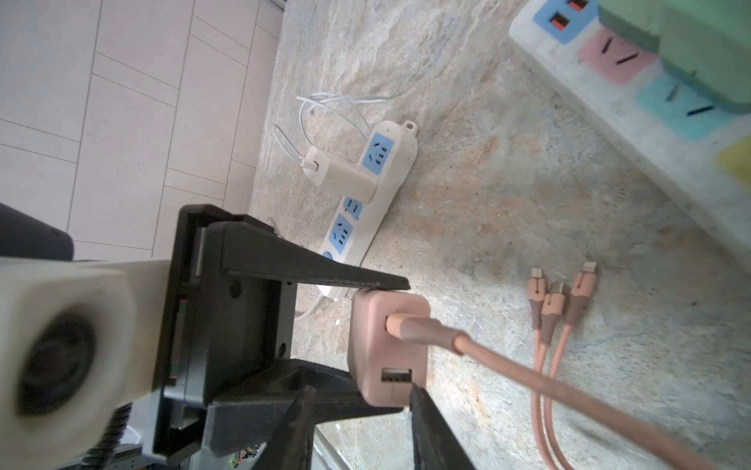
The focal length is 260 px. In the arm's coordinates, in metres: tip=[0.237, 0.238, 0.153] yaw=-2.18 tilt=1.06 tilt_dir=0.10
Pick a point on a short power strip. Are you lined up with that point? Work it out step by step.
Short power strip: pixel (358, 244)
Where the gripper would land if it went straight down: (510, 365)
Error right in the image ≈ -0.132 m
Error up in the image ≈ 0.107 m
Image right, in the arm's axes = (cos(yaw), sin(yaw)) = (cos(-2.18), sin(-2.18)) = (-0.572, -0.820)
Image up, in the arm's axes = (-sin(yaw), cos(yaw)) = (0.820, -0.572)
Move = error right × image right + error up × image up = -0.132 × (-0.572, -0.820) + 0.107 × (0.820, -0.572) = (0.163, 0.047) m
Target = tip + move = (0.237, 0.238) + (0.163, 0.047) = (0.400, 0.285) m
Distance to move = √(0.163² + 0.047²) = 0.170 m
Lined up (within 0.02 m)? 0.170 ≥ 0.02, so no
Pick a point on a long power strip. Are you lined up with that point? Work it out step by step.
Long power strip: pixel (609, 101)
Where the gripper would land if it went straight down: (510, 365)
Error right in the image ≈ 0.079 m
Error up in the image ≈ 0.131 m
Image right, in the arm's axes = (cos(yaw), sin(yaw)) = (cos(-2.18), sin(-2.18)) = (-0.572, -0.820)
Image up, in the arm's axes = (-sin(yaw), cos(yaw)) = (0.820, -0.572)
Move = error right × image right + error up × image up = 0.079 × (-0.572, -0.820) + 0.131 × (0.820, -0.572) = (0.062, -0.140) m
Target = tip + move = (0.237, 0.238) + (0.062, -0.140) = (0.299, 0.098) m
Distance to move = √(0.062² + (-0.140)²) = 0.153 m
Lined up (within 0.02 m)? 0.153 ≥ 0.02, so no
